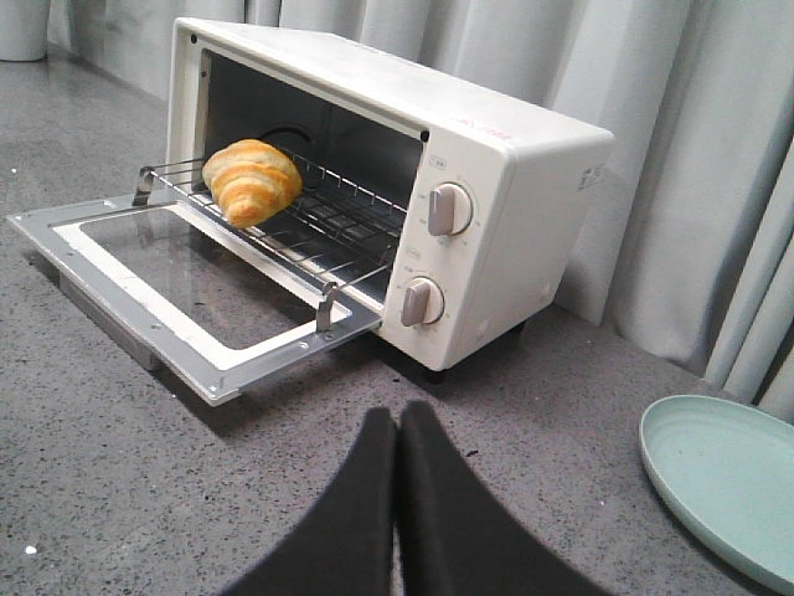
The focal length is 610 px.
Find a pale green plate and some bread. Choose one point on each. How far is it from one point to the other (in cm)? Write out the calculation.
Pale green plate: pixel (717, 456), depth ≈ 49.9 cm
Bread: pixel (252, 180), depth ≈ 50.5 cm
Offset across the image ≈ 44.3 cm
Depth offset = 50.5 − 49.9 = 0.6 cm
Distance = √(offset across the image² + depth offset²) = √(44.3² + 0.6²) = 44.3 cm
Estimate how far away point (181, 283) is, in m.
0.54
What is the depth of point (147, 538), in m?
0.32
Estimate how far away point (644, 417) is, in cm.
48.5
